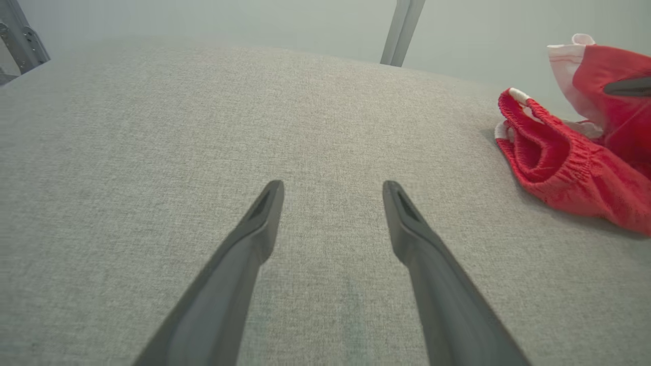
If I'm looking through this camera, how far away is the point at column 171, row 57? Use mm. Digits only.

302

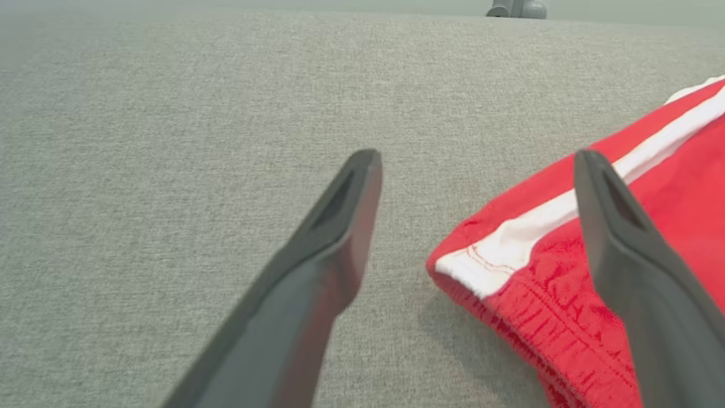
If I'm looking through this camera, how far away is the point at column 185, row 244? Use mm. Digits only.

239

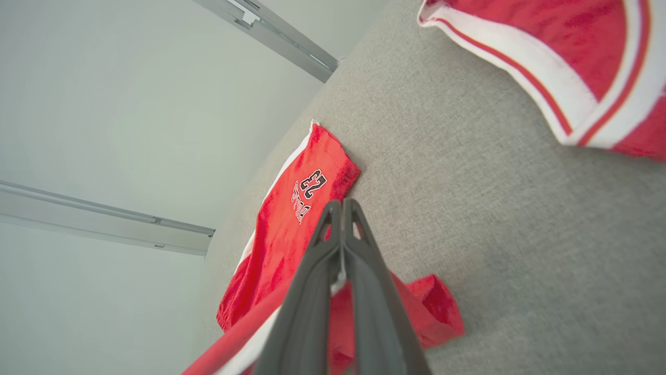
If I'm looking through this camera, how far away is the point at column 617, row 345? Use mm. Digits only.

102

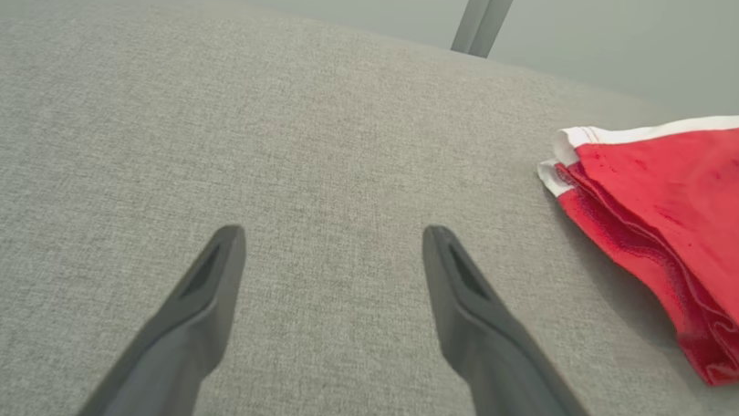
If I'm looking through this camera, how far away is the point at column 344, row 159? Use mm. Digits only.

247

